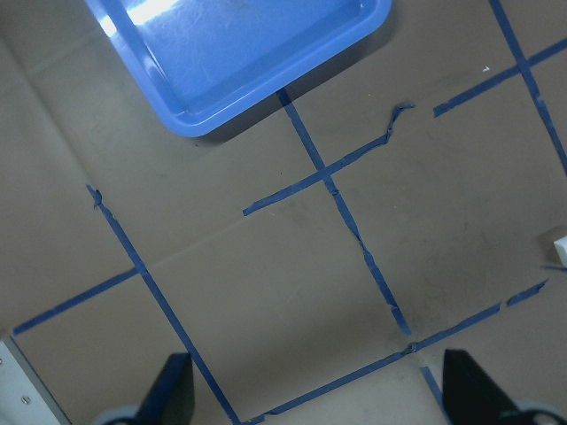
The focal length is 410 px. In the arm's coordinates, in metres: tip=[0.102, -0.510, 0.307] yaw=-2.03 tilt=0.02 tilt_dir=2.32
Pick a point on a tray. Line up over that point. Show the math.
Tray: at (204, 59)
Where the gripper would land: (298, 228)
Gap right in the picture ~ -0.096 m
Gap up in the picture ~ 0.188 m
Picture right, in the arm's axes = (cos(yaw), sin(yaw)) = (cos(-2.03), sin(-2.03)) = (-0.443, -0.896)
Picture up, in the arm's axes = (-sin(yaw), cos(yaw)) = (0.896, -0.443)
Move = gap right * picture right + gap up * picture up = -0.096 * (-0.443, -0.896) + 0.188 * (0.896, -0.443) = (0.211, 0.003) m
Goal = tip + move = (0.102, -0.510) + (0.211, 0.003) = (0.313, -0.507) m
Distance to move = sqrt(0.211**2 + 0.003**2) = 0.211 m
Lined up before the move (within 0.02 m)? 0.211 >= 0.02, so no
